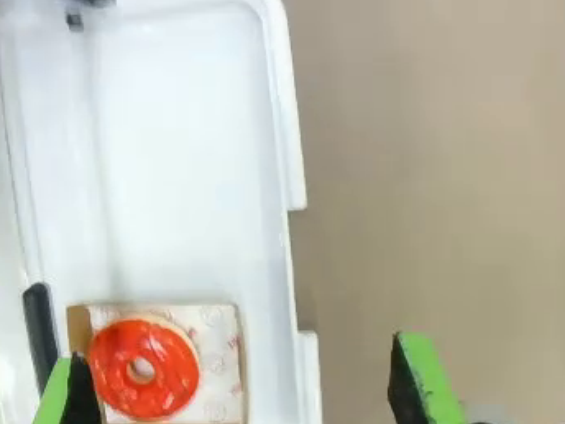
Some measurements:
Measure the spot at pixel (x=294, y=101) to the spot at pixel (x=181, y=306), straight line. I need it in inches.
7.2 inches
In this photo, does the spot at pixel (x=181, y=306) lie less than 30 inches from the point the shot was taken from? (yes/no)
yes
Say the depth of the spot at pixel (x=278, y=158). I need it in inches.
17.3 inches
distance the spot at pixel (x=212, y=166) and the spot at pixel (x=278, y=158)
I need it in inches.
2.2 inches
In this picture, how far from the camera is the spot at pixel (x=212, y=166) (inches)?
18.1 inches
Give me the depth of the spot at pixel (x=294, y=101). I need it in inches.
17.0 inches
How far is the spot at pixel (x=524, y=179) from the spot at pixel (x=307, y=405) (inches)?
9.9 inches
